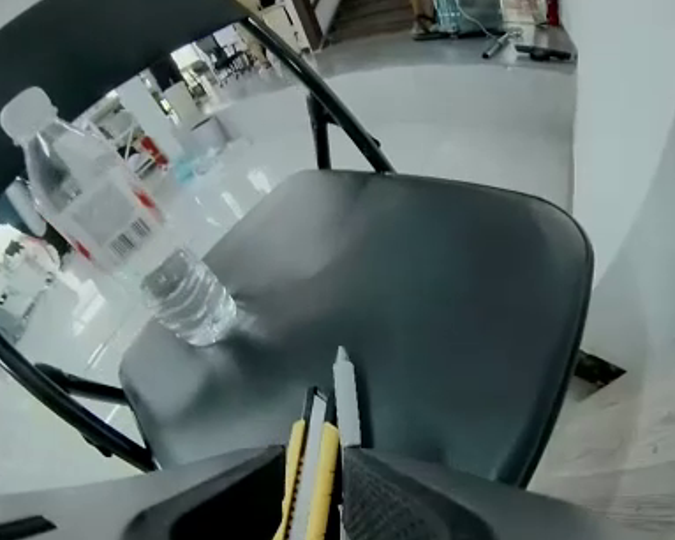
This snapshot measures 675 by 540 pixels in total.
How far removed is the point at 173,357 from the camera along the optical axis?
0.223 m

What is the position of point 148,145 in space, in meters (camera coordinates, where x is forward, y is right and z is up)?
(2.404, -1.976, 1.423)

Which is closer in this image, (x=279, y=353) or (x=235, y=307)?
(x=279, y=353)

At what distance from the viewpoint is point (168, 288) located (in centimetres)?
16.8

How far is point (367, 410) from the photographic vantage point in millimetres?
144

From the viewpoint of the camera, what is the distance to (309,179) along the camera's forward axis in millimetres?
375

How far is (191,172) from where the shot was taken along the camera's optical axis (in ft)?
7.443

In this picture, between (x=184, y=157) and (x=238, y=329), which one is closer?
(x=238, y=329)

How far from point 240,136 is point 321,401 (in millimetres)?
2640

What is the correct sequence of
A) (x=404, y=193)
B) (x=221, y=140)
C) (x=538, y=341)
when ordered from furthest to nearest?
(x=221, y=140) > (x=404, y=193) > (x=538, y=341)

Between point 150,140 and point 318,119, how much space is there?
3.070 metres

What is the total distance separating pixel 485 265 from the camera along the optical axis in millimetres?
189

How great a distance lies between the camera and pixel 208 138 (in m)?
2.285

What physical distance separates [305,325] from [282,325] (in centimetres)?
2.1

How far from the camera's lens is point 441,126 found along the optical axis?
1250mm

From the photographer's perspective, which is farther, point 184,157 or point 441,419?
point 184,157

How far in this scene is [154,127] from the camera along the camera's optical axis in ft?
7.440

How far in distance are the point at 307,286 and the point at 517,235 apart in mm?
180

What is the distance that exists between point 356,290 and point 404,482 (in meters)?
0.152

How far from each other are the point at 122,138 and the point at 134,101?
479 mm

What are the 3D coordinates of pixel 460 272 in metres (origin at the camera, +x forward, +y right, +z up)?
(0.192, 0.092, 0.000)

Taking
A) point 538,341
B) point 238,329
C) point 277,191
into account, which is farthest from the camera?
point 277,191

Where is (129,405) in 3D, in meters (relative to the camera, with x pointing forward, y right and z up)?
(0.207, -0.220, -0.136)
